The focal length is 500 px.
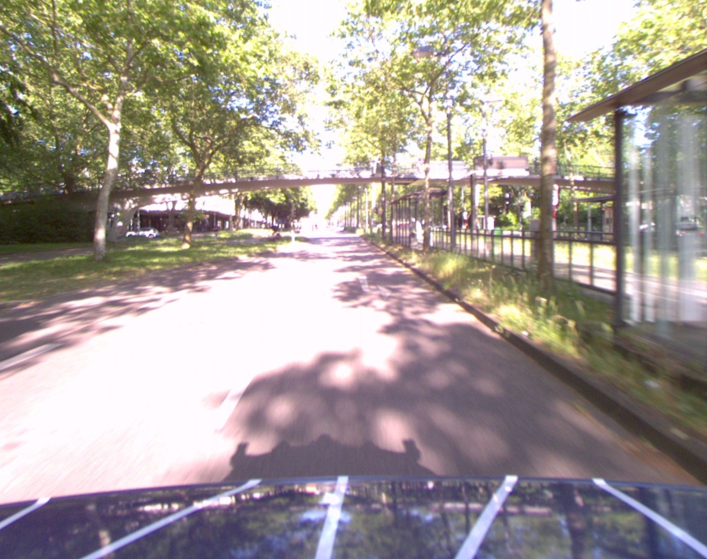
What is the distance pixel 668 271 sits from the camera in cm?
500

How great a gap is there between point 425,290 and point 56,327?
7.82 metres

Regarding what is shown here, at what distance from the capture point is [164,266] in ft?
61.4

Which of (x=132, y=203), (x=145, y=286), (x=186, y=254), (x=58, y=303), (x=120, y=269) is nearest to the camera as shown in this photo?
(x=58, y=303)

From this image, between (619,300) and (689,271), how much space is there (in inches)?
31.0

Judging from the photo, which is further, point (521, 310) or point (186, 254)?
point (186, 254)

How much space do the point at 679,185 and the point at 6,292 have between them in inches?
565

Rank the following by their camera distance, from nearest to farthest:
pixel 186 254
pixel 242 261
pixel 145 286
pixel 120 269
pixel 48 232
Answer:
pixel 145 286 → pixel 120 269 → pixel 242 261 → pixel 186 254 → pixel 48 232

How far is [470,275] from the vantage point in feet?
34.1

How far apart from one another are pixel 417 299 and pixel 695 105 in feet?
21.9

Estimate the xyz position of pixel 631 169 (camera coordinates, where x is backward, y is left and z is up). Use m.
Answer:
(-4.97, -2.80, 1.11)

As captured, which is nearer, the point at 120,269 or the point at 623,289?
the point at 623,289

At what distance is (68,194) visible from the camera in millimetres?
36414

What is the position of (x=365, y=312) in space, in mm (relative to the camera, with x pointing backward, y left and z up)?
(-9294, -224, -576)

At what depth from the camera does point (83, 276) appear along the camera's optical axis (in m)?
15.7

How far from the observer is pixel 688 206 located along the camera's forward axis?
4992 millimetres

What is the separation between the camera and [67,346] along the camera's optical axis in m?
7.38

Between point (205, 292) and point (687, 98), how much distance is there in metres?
11.1

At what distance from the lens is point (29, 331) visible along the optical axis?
28.3 feet

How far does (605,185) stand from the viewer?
148ft

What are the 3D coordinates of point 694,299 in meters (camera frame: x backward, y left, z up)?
(-5.06, -3.38, -0.18)

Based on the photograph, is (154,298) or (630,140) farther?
(154,298)

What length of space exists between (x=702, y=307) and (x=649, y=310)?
564 millimetres
